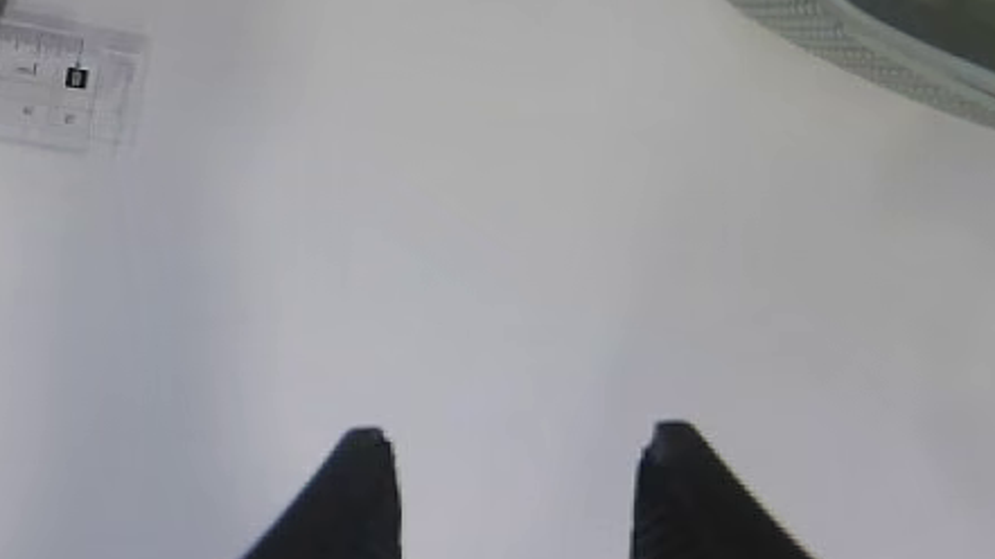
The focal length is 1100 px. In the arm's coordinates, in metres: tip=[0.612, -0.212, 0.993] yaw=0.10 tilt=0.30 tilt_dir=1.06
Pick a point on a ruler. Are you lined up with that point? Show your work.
Ruler: at (25, 77)
Where the gripper would land: (376, 189)
Offset right in the image ~ -0.088 m
Offset up in the image ~ 0.032 m
Image right, in the arm's axes = (cos(yaw), sin(yaw)) = (cos(0.10), sin(0.10)) = (0.995, 0.100)
Image up, in the arm's axes = (-sin(yaw), cos(yaw)) = (-0.100, 0.995)
Move = offset right * image right + offset up * image up = -0.088 * (0.995, 0.100) + 0.032 * (-0.100, 0.995) = (-0.091, 0.023) m
Goal = tip + move = (0.612, -0.212) + (-0.091, 0.023) = (0.521, -0.189) m
Distance to move = sqrt((-0.091)**2 + 0.023**2) = 0.094 m
Lined up (within 0.02 m)? 0.094 >= 0.02, so no
